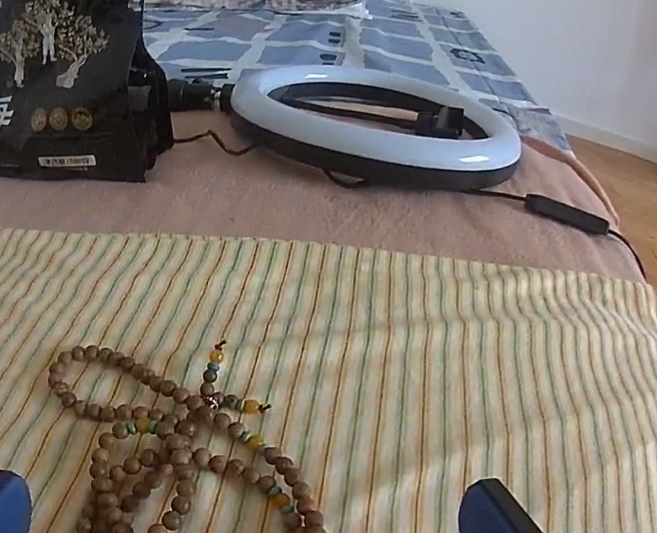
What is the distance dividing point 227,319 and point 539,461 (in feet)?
0.507

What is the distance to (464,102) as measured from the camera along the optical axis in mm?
484

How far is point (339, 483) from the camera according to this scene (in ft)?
0.591

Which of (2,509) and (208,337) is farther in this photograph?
(208,337)

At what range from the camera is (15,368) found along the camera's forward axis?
200 millimetres

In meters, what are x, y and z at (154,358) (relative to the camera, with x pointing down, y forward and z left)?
(0.040, 0.214, 0.075)

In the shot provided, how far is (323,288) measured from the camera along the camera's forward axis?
0.874ft

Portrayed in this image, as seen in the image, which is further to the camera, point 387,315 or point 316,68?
point 316,68

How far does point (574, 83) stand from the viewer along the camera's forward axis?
4.750 feet

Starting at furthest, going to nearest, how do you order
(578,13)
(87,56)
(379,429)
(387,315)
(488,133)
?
(578,13) > (488,133) > (87,56) > (387,315) > (379,429)

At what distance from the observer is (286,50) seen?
0.734m

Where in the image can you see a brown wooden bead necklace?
(190, 488)

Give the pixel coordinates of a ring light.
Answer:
(376, 130)

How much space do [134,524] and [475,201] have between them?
30.8cm

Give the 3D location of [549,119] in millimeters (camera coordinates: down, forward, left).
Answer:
(-185, 589, -280)

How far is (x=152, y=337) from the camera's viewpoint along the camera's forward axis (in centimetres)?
22.5

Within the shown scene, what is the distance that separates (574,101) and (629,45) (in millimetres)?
283

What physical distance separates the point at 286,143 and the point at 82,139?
0.144m

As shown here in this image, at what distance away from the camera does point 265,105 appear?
14.89 inches
